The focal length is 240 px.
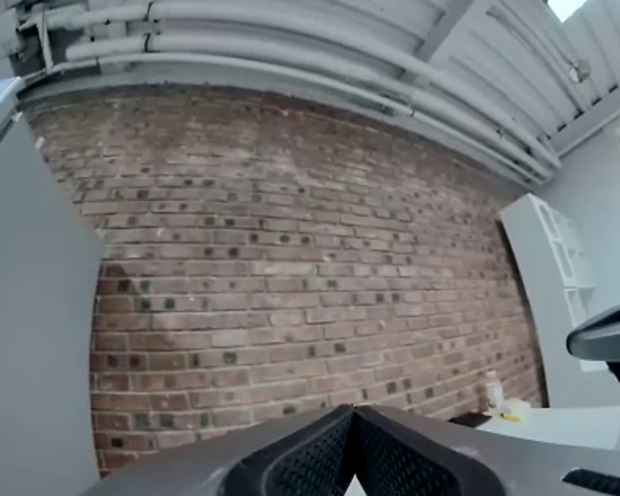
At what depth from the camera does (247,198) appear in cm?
93.2

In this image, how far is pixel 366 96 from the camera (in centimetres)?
129.7

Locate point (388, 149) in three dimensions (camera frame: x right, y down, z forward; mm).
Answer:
(450, -602, 1354)

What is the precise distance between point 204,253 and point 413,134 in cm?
156.1

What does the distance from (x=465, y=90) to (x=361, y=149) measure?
909 millimetres

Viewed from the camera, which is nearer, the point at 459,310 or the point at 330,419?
the point at 330,419

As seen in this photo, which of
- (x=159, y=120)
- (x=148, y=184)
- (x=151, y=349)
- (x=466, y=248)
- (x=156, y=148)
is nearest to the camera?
(x=151, y=349)

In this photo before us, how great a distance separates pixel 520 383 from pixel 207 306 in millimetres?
1601

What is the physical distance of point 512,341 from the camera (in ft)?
3.23

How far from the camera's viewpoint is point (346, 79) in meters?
1.24

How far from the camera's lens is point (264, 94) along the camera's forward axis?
1277mm

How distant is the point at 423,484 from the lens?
4.6 centimetres

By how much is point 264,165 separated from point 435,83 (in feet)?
4.14

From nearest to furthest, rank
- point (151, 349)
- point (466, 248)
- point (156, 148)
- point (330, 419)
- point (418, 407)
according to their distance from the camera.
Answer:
point (330, 419) → point (151, 349) → point (418, 407) → point (156, 148) → point (466, 248)

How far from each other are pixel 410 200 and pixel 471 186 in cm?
75.1

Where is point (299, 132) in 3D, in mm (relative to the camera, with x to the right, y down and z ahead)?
(-66, -589, 1194)

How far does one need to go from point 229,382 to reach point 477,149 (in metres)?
2.33

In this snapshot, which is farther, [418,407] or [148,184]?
[148,184]

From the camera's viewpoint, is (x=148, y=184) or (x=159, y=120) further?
(x=159, y=120)

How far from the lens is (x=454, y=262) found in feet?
3.61

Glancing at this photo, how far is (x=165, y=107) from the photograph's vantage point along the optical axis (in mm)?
1057

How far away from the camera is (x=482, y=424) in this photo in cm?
59.3

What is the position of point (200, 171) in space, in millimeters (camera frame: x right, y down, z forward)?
(-439, -310, 935)
